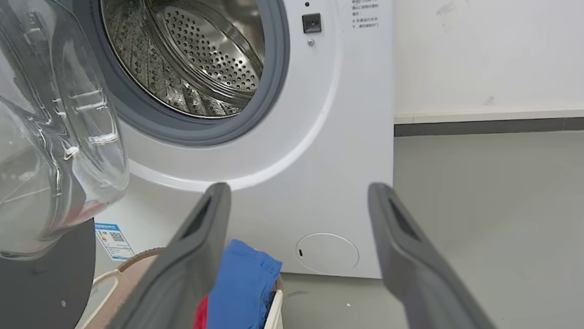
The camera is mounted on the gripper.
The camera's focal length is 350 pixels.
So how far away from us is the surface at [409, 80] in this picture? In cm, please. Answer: 102.1 cm.
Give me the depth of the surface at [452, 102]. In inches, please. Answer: 40.5 in.
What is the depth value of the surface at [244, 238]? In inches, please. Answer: 25.4 in.
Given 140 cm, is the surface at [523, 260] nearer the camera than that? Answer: Yes.
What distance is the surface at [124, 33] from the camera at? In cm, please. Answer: 72.3 cm.
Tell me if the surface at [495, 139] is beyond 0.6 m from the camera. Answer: Yes.
